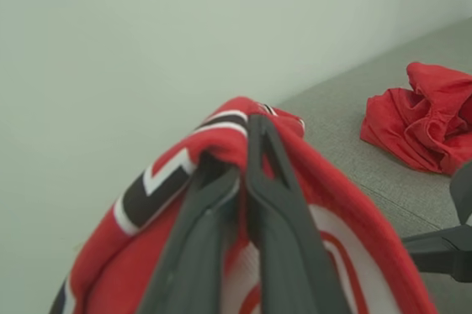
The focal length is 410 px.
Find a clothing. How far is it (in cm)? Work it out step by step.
Position in the image: (447, 121)
Endpoints: (425, 170), (460, 71)
Size in the image = √((460 - 425)² + (170 - 71)²) = 105 px
True size ≈ 12.6 cm
Distance from the camera = focal length · true size / size in the image = 410 · 12.6 / 105 = 49.2 cm
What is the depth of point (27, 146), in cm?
47.9
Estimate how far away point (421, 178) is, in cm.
50.3
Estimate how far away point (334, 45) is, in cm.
83.2
